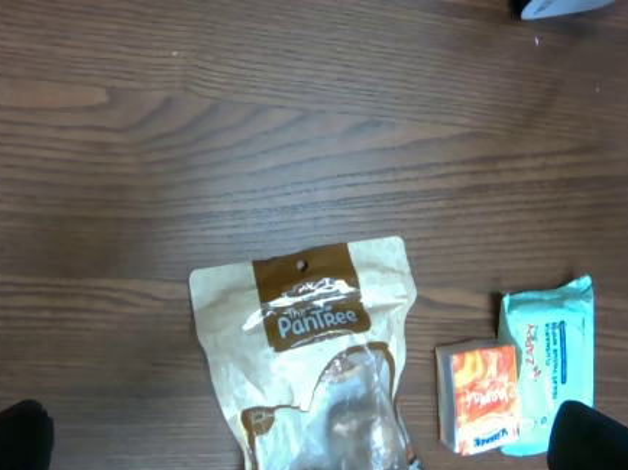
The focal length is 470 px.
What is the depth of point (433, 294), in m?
0.352
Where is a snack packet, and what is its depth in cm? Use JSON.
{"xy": [301, 311], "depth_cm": 30.9}
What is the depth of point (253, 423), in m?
0.319
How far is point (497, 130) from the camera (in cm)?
35.5
